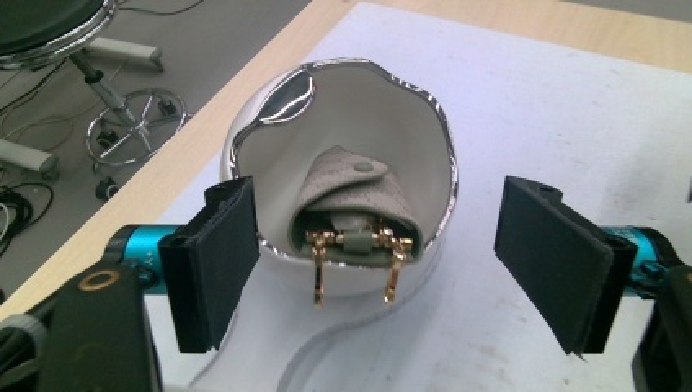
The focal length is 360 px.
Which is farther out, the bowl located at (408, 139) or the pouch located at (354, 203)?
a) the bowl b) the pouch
a
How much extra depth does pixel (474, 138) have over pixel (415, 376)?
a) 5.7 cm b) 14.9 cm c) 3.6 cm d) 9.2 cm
d
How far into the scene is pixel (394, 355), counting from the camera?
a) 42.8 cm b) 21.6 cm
b
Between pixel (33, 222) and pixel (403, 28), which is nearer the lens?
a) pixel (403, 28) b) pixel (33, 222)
a
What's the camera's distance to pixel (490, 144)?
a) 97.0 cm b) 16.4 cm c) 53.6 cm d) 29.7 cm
d
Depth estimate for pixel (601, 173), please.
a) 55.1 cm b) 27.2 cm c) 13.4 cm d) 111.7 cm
b
